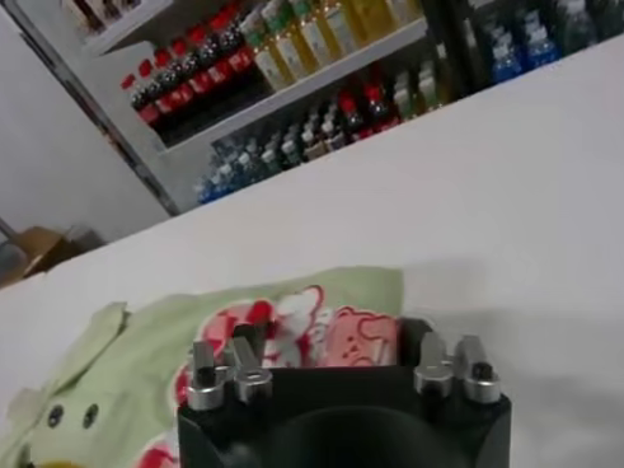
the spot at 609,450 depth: 0.14 m.
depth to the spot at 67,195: 2.43 m.
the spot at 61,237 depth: 2.60 m.
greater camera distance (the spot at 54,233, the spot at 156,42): The spot at 54,233.
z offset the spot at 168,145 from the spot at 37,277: 0.68 m.
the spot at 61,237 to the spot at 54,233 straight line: 0.08 m.
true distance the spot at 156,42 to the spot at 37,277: 1.10 m.
